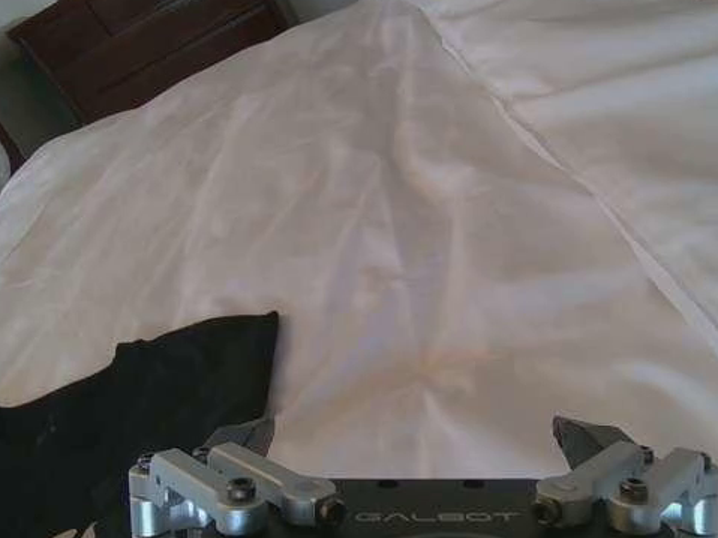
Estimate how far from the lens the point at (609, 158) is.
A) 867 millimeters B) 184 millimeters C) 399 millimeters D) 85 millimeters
C
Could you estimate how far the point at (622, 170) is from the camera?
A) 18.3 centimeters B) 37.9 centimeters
B
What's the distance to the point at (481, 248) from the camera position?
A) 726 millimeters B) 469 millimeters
B
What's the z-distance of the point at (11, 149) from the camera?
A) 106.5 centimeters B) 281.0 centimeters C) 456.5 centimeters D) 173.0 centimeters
B
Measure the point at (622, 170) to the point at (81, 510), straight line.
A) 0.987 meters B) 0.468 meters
B
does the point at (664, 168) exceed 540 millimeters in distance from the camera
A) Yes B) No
B
